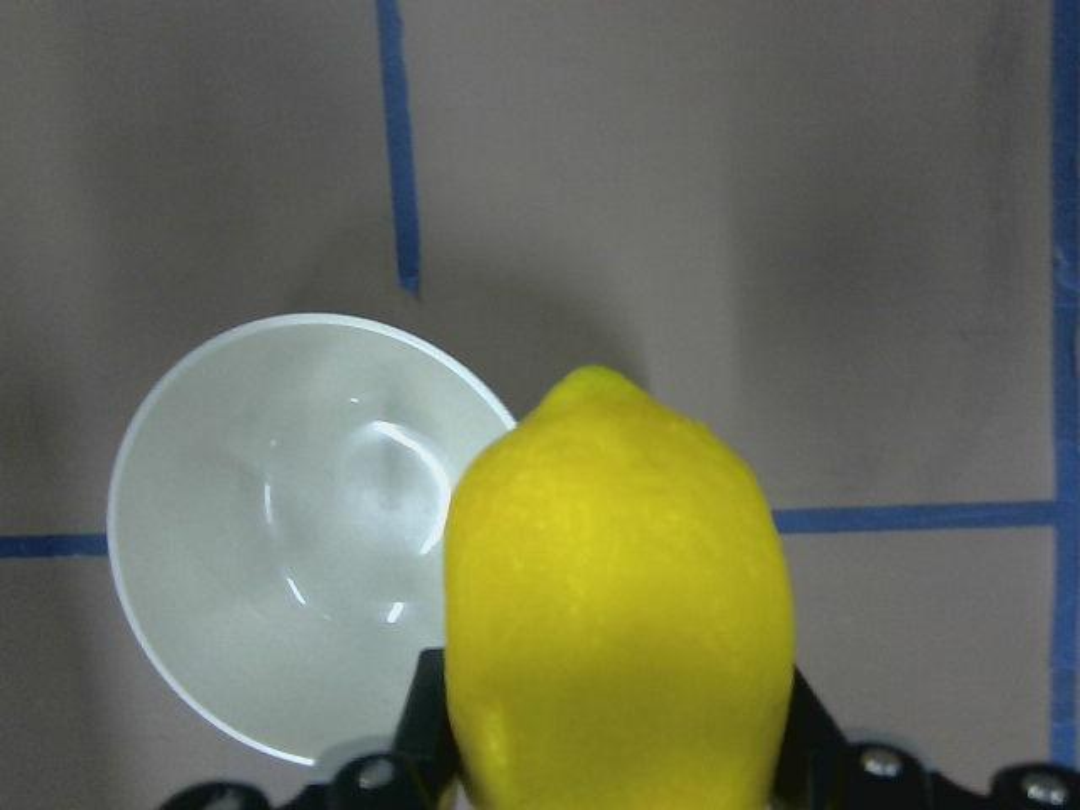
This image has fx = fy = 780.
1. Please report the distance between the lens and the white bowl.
roughly 32 centimeters
